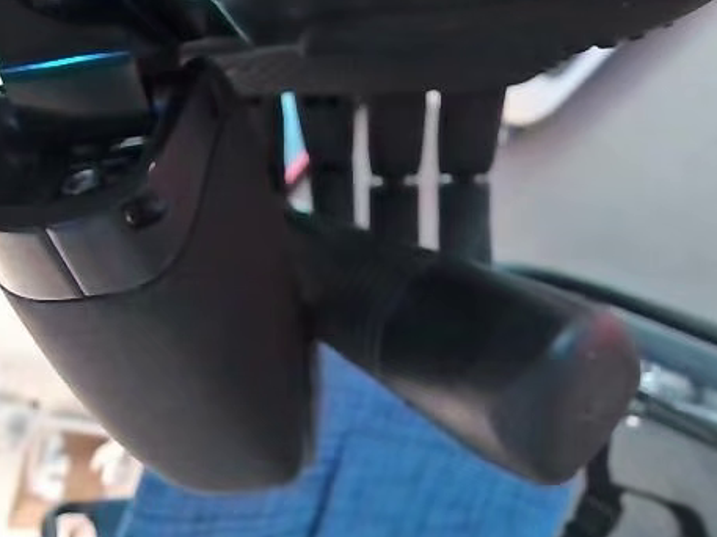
Where along the depth axis is the spot at (334, 82), counting from the camera?
Answer: 3.0 inches.
is the spot at (200, 263) further away than 5.8 inches from cam
Return a boolean.
Answer: False
Based on this photo, what's the distance between the spot at (232, 266) and the spot at (582, 426)?
Answer: 2.4 inches.
At what distance from the camera does the spot at (491, 131) appear?
Answer: 4.9 inches.
Depth check: which is nearer the camera, the spot at (432, 178) or the spot at (582, 426)?
Answer: The spot at (582, 426).
Depth of the spot at (174, 391) from the viewer?
Answer: 2.7 inches.
Distance of the spot at (232, 266) from the lens?
Answer: 2.5 inches.
